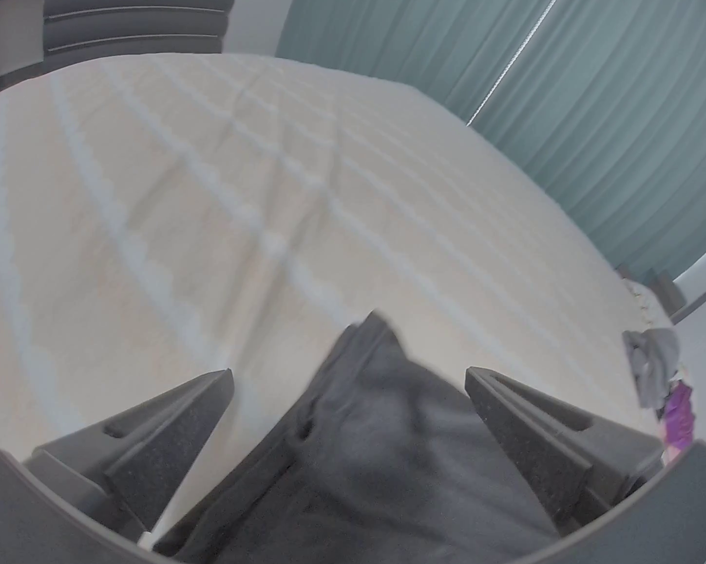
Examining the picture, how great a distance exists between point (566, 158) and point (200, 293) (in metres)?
1.637

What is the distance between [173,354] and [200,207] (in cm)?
9.8

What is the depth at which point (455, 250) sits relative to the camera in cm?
25.8

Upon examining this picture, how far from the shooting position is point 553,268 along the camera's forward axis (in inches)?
15.22

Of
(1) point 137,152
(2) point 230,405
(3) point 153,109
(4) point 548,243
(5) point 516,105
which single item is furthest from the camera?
(5) point 516,105

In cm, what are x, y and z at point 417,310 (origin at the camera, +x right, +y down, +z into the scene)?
(4.8, 2.2, 18.7)

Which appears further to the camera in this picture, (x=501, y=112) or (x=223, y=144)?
(x=501, y=112)

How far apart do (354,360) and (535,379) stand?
0.190 meters

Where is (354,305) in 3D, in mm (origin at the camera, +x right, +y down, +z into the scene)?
(1, 15, 164)

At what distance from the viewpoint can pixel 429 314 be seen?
19.0 centimetres

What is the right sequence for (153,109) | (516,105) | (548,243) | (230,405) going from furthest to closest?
(516,105) → (548,243) → (153,109) → (230,405)

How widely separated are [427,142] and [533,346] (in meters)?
0.406

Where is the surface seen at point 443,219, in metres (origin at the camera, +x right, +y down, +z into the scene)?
(0.108, -0.073, 0.284)

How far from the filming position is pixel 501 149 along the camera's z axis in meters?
1.161

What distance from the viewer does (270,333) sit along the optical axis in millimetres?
130

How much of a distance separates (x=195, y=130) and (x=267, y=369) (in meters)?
0.217

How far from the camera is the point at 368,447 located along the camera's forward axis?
4.60 inches

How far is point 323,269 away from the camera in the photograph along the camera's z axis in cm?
16.8

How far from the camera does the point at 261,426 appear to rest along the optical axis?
0.342 ft

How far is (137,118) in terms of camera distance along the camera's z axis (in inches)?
6.18

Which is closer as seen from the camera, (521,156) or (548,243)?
(548,243)
